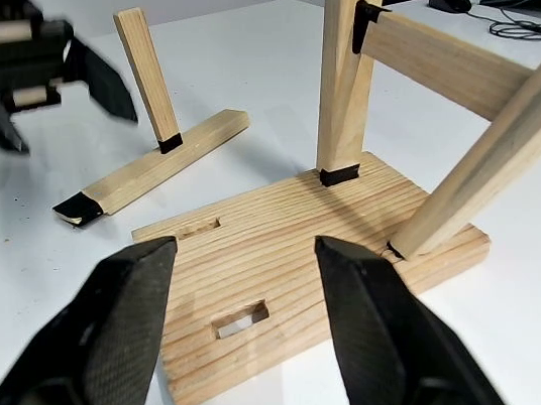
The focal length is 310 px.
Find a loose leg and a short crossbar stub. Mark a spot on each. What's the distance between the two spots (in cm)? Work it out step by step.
Loose leg: pixel (174, 157), depth: about 32.7 cm
Short crossbar stub: pixel (147, 79), depth: about 27.6 cm
Difference in the image plane: about 6.0 cm
Depth difference = 32.7 - 27.6 = 5.1 cm
Total distance = sqrt(difference in the image plane^2 + depth difference^2) = sqrt(6.0^2 + 5.1^2) = 7.9 cm
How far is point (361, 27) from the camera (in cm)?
19.3
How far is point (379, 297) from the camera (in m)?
0.07
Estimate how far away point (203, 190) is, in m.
0.31
